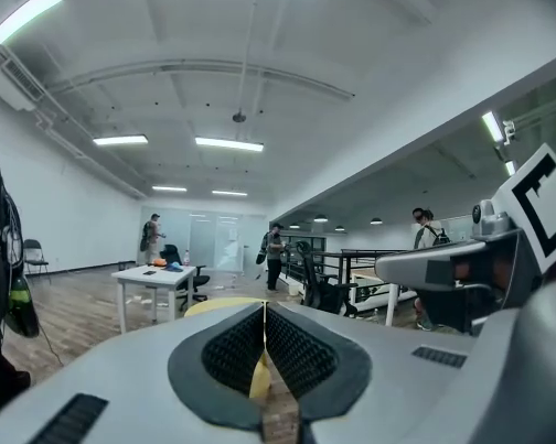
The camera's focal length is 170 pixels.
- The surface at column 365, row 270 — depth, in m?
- around 2.52 m
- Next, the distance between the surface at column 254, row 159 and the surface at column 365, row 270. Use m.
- around 4.25 m
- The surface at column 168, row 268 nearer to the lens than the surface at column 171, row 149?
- yes
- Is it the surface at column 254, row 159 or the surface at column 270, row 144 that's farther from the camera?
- the surface at column 254, row 159
